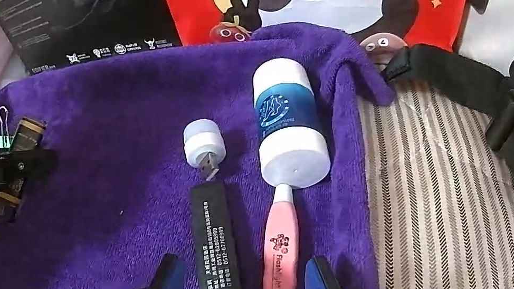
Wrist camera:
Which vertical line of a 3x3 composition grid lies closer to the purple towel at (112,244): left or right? left
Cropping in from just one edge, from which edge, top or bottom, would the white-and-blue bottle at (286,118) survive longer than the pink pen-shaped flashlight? bottom
